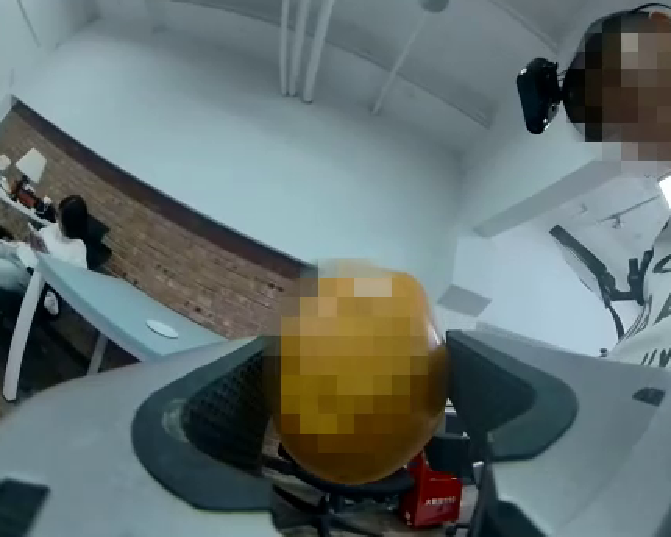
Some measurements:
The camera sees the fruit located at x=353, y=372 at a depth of 75 millimeters.
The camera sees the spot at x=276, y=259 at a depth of 1711 millimeters.
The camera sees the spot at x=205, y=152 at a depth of 1593 millimeters.
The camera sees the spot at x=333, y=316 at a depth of 89 millimeters.
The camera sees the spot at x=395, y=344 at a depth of 78 millimeters.
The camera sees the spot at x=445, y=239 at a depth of 1795 millimeters.
